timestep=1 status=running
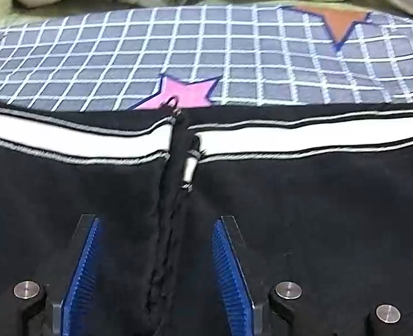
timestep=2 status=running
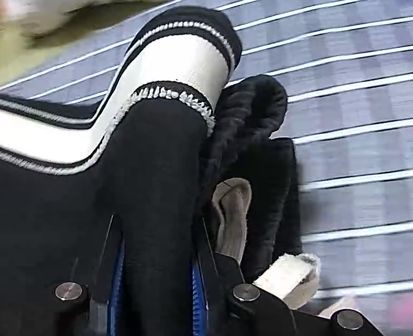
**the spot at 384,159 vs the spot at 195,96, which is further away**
The spot at 384,159

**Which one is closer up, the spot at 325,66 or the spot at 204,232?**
The spot at 204,232

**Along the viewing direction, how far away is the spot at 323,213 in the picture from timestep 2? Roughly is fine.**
22 cm

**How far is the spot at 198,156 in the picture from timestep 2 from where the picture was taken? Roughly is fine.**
12 cm

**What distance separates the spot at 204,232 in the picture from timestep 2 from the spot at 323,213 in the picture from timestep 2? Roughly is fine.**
14 cm

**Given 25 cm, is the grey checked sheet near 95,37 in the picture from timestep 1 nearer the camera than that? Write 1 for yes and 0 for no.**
0

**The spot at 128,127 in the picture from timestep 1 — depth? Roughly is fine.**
32 cm

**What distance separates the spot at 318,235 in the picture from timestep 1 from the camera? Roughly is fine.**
26 cm

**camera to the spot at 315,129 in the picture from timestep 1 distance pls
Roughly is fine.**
33 cm

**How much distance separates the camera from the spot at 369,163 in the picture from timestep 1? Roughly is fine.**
29 cm

